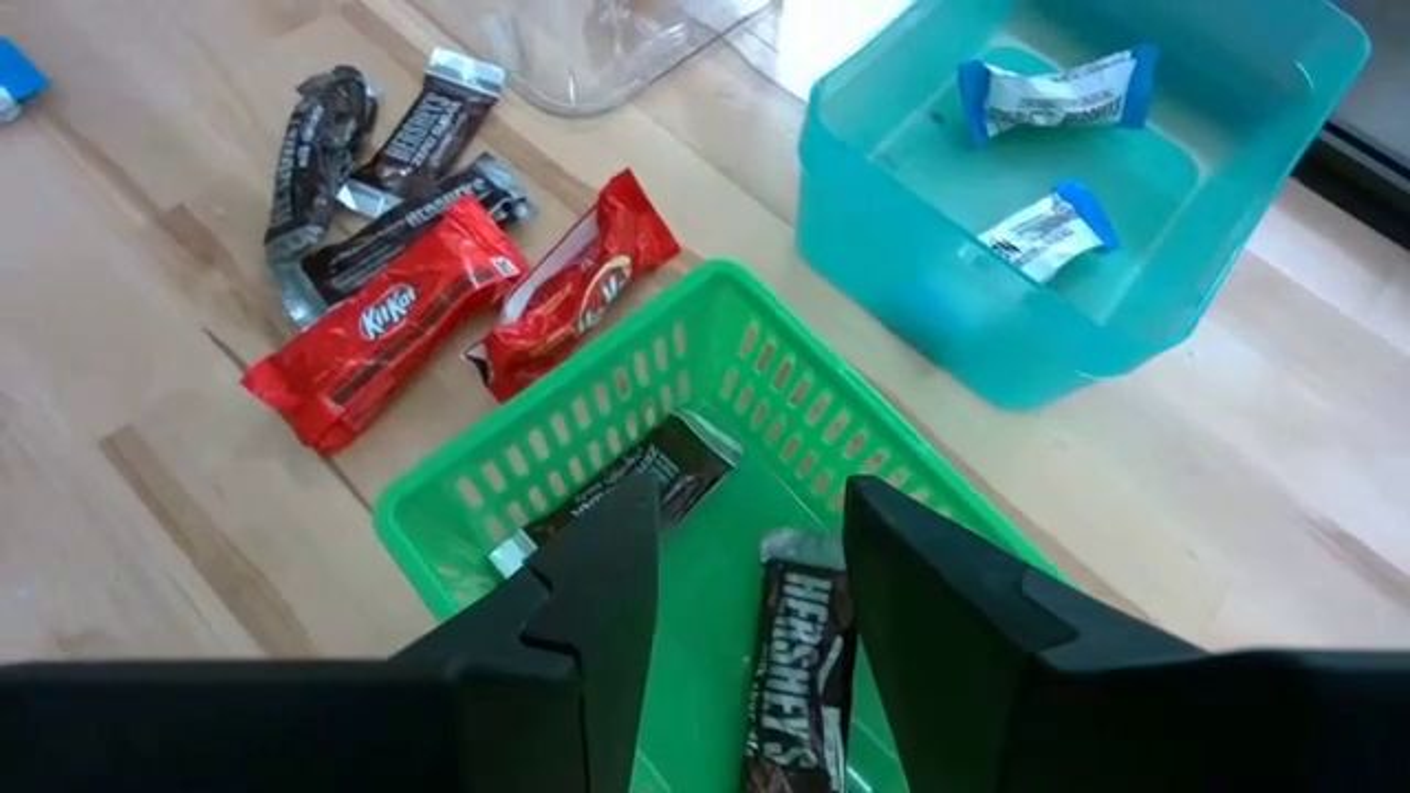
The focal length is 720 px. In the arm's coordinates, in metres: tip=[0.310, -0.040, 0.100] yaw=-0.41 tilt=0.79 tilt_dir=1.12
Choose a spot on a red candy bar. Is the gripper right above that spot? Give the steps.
Red candy bar: pixel (331, 377)
Where the gripper would land: (725, 612)
Offset right in the image: about -0.121 m
Offset up in the image: about 0.064 m
Image right, in the arm's axes = (cos(yaw), sin(yaw)) = (cos(-0.41), sin(-0.41)) = (0.917, -0.399)
Image up, in the arm's axes = (-sin(yaw), cos(yaw)) = (0.399, 0.917)
Move = offset right * image right + offset up * image up = -0.121 * (0.917, -0.399) + 0.064 * (0.399, 0.917) = (-0.085, 0.107) m
Target = tip + move = (0.310, -0.040) + (-0.085, 0.107) = (0.225, 0.067) m
Distance to move = sqrt((-0.085)^2 + 0.107^2) = 0.137 m
Lined up (within 0.02 m)? 0.137 >= 0.02, so no
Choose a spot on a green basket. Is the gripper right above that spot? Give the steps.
Green basket: pixel (717, 353)
Where the gripper would land: (725, 612)
Offset right in the image: about -0.003 m
Offset up in the image: about 0.073 m
Image right, in the arm's axes = (cos(yaw), sin(yaw)) = (cos(-0.41), sin(-0.41)) = (0.917, -0.399)
Image up, in the arm's axes = (-sin(yaw), cos(yaw)) = (0.399, 0.917)
Move = offset right * image right + offset up * image up = -0.003 * (0.917, -0.399) + 0.073 * (0.399, 0.917) = (0.026, 0.068) m
Target = tip + move = (0.310, -0.040) + (0.026, 0.068) = (0.336, 0.028) m
Distance to move = sqrt(0.026^2 + 0.068^2) = 0.073 m
Lined up (within 0.02 m)? 0.073 >= 0.02, so no
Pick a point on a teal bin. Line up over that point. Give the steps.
Teal bin: pixel (1085, 338)
Where the gripper would land: (725, 612)
Offset right in the image: about 0.095 m
Offset up in the image: about 0.067 m
Image right, in the arm's axes = (cos(yaw), sin(yaw)) = (cos(-0.41), sin(-0.41)) = (0.917, -0.399)
Image up, in the arm's axes = (-sin(yaw), cos(yaw)) = (0.399, 0.917)
Move = offset right * image right + offset up * image up = 0.095 * (0.917, -0.399) + 0.067 * (0.399, 0.917) = (0.114, 0.024) m
Target = tip + move = (0.310, -0.040) + (0.114, 0.024) = (0.424, -0.016) m
Distance to move = sqrt(0.114^2 + 0.024^2) = 0.116 m
Already lined up (within 0.02 m)? 0.116 >= 0.02, so no
